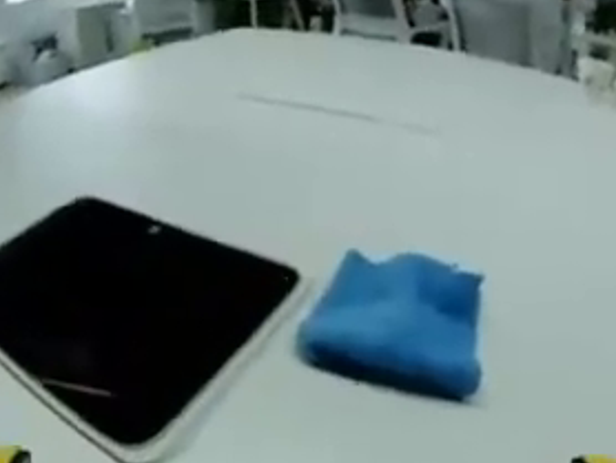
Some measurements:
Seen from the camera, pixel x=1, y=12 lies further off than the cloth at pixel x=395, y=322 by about 3442 mm.
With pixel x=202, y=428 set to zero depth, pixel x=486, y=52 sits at 1508 mm.
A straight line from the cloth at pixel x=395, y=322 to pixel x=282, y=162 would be 252 mm long.
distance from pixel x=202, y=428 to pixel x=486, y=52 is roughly 1885 mm
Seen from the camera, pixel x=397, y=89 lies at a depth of 709 mm.
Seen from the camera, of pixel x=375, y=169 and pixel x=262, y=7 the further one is pixel x=262, y=7.
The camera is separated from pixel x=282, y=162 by 452 mm.
